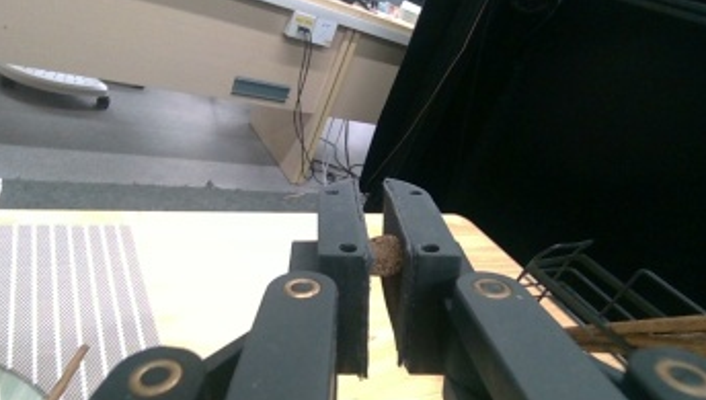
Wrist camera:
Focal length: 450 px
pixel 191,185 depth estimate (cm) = 156
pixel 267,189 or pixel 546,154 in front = pixel 546,154
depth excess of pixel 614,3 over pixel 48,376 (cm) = 98
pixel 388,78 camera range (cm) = 179
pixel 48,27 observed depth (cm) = 113
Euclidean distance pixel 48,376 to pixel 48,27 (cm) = 122
